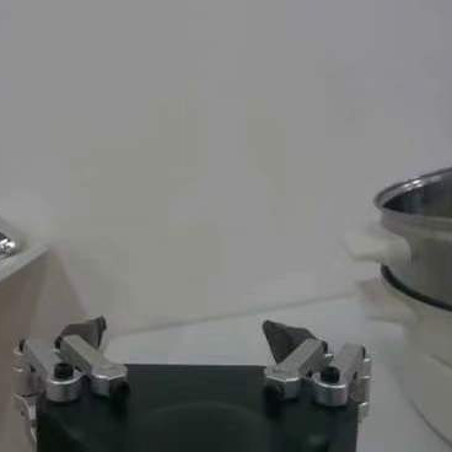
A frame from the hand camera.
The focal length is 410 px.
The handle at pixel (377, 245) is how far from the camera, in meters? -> approx. 0.339 meters
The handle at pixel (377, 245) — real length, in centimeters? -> approx. 5.9 centimeters
